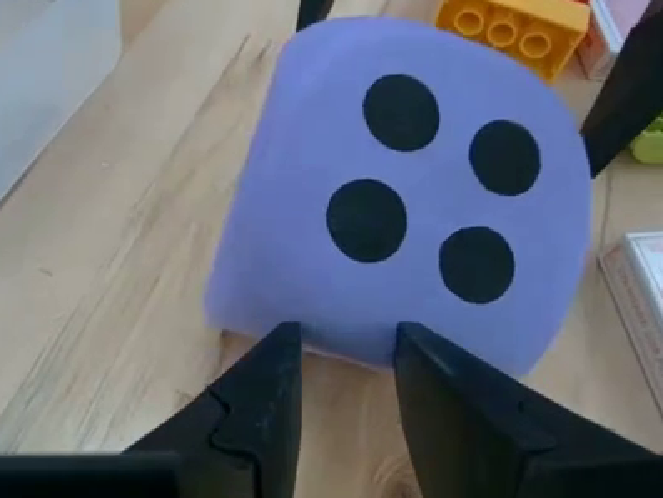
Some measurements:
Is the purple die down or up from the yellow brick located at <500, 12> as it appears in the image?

down

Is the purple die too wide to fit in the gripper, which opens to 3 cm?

yes

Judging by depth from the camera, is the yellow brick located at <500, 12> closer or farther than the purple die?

farther

